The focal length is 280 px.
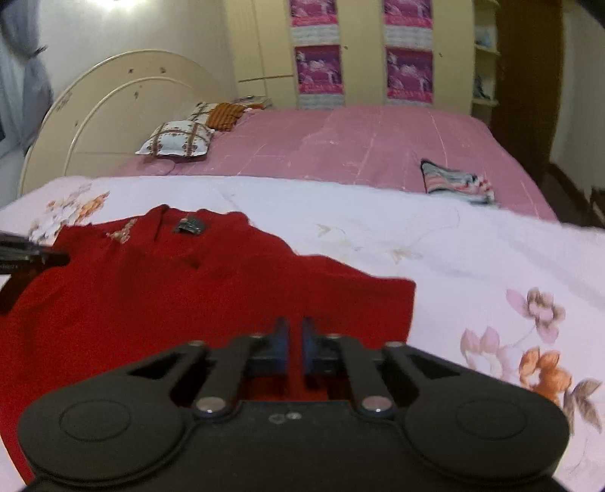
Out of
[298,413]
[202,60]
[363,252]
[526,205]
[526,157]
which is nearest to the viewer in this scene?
[298,413]

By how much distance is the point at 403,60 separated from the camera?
5.617 ft

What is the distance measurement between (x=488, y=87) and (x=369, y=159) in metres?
2.242

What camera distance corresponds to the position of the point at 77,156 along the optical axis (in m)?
0.999

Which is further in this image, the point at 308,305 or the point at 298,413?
the point at 308,305

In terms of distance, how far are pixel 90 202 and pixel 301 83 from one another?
87.62 inches

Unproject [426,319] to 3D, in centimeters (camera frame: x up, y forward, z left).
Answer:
(-4.4, 18.7, -9.4)

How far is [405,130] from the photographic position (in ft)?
3.858

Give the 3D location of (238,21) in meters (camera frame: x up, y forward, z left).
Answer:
(2.062, 1.750, 0.512)

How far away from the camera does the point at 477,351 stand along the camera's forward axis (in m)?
0.162

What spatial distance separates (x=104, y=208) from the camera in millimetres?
386

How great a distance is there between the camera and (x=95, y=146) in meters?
1.088

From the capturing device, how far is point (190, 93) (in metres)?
1.657

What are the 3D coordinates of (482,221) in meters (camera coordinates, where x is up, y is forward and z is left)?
(0.042, 0.265, -0.206)

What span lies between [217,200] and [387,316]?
0.872ft

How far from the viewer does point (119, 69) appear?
1.056m

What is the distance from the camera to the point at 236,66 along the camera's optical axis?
2.081 m

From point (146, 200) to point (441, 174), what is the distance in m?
0.841

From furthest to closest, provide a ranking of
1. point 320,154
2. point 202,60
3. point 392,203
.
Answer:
point 202,60, point 320,154, point 392,203

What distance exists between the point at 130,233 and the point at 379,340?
0.966 ft

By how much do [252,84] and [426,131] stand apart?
5.737 feet

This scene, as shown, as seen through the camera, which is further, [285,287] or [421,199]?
[421,199]

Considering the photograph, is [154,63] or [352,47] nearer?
[154,63]
